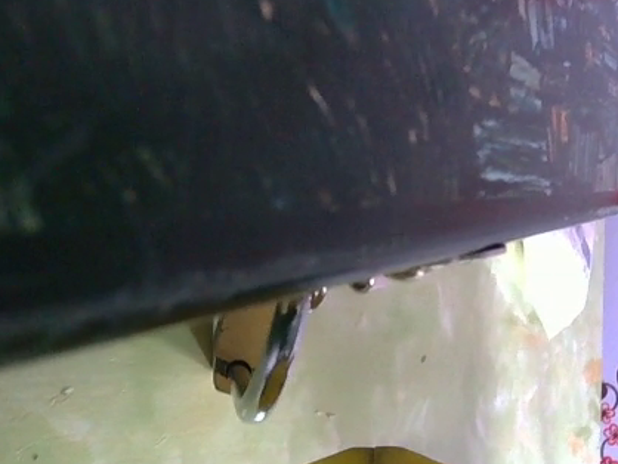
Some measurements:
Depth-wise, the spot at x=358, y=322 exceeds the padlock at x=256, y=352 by 67 millimeters.
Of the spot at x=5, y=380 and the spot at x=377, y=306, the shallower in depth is the spot at x=5, y=380.
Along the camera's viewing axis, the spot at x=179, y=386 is 132 millimeters out.
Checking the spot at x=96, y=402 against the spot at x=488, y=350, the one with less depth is the spot at x=96, y=402.
